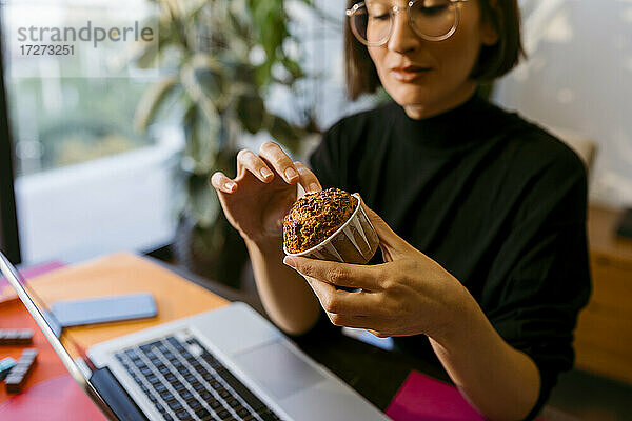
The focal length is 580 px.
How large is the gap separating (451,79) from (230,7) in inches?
59.5

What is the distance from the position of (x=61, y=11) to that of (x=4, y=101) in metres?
0.64

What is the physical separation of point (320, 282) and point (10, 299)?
50 centimetres

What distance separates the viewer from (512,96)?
253cm

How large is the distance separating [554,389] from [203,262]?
1.49 m

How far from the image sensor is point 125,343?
93cm

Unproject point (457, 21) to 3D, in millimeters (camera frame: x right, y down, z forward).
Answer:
(224, -299, 924)

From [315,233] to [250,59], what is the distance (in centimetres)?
202

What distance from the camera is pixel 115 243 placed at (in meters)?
2.97

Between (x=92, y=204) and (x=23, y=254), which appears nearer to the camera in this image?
(x=23, y=254)

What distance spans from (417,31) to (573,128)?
181 cm

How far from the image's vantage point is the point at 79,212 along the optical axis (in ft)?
9.94

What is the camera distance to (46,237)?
2822mm

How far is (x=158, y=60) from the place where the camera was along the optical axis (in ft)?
7.23

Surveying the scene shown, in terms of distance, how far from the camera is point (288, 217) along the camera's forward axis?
0.64 m

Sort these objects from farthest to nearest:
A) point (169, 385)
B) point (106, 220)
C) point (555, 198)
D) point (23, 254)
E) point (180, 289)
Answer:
1. point (106, 220)
2. point (23, 254)
3. point (180, 289)
4. point (555, 198)
5. point (169, 385)

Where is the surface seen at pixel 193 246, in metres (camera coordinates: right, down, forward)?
(-0.53, 0.16, 2.51)

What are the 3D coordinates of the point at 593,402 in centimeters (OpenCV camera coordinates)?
(99, 68, 207)

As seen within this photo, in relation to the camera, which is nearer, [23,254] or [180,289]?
[180,289]

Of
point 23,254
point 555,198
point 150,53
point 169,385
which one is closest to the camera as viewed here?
point 169,385

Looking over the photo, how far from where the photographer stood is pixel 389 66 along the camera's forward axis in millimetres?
965

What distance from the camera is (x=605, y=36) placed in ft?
7.54

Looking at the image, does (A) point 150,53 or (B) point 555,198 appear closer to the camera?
(B) point 555,198
